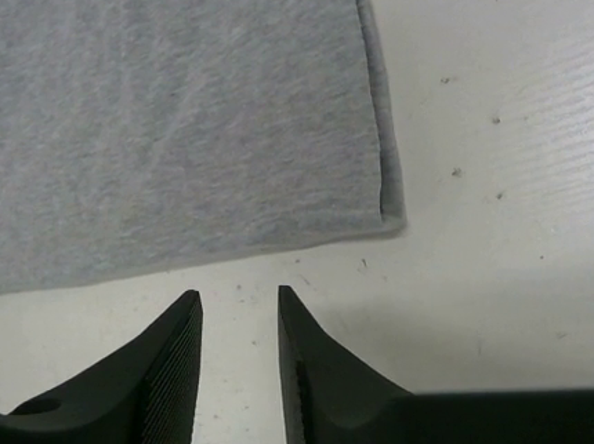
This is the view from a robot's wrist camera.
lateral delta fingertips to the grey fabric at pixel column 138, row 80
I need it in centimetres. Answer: Laterally, the grey fabric at pixel column 138, row 80 lies away from the gripper tips by 5.0 centimetres left.
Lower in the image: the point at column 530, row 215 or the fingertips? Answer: The fingertips are lower in the image.
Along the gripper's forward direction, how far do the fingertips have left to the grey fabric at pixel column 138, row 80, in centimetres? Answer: The axial distance from the jaws to the grey fabric at pixel column 138, row 80 is 13.9 centimetres.
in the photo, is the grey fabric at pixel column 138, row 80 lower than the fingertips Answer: No.
